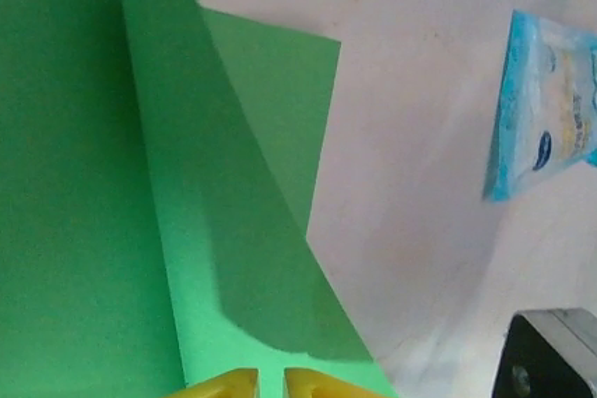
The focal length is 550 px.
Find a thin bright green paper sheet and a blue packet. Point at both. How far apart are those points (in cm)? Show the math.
Thin bright green paper sheet: at (60, 293), depth ≈ 10.6 cm
Blue packet: at (558, 63), depth ≈ 30.2 cm
Gap across the image ≈ 22.2 cm
Depth gap = 30.2 - 10.6 = 19.6 cm
Distance = sqrt(gap across the image^2 + depth gap^2) = sqrt(22.2^2 + 19.6^2) = 29.6 cm
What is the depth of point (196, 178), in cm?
10.5
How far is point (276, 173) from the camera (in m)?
0.147
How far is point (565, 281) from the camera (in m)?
0.514
